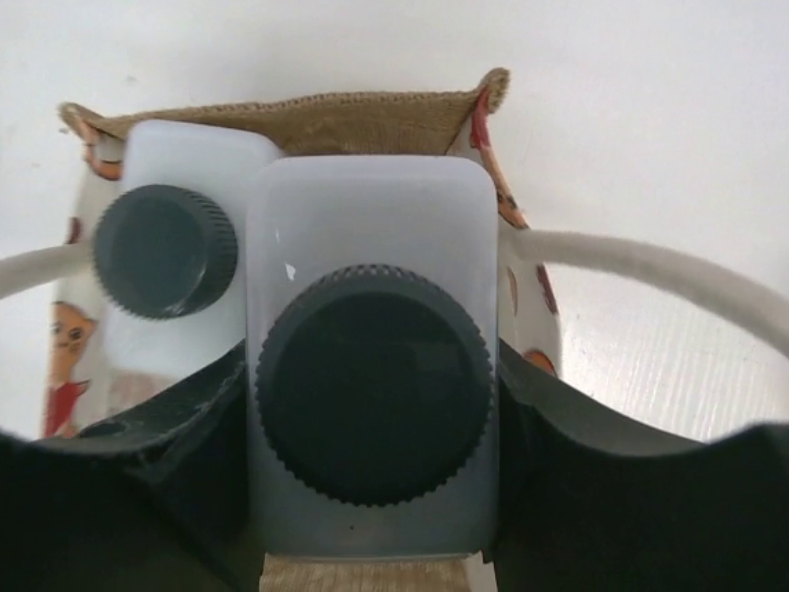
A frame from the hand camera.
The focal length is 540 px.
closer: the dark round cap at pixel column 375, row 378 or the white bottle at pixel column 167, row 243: the dark round cap
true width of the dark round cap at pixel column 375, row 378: 39 mm
